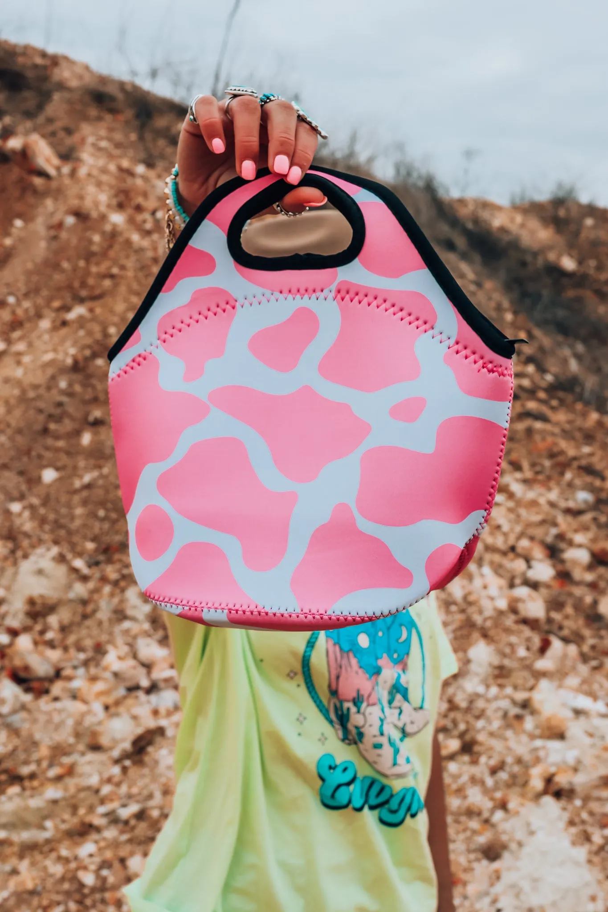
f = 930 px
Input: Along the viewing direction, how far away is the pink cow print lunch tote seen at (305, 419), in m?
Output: 0.65 meters
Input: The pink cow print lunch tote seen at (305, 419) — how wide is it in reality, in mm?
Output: 276 millimeters
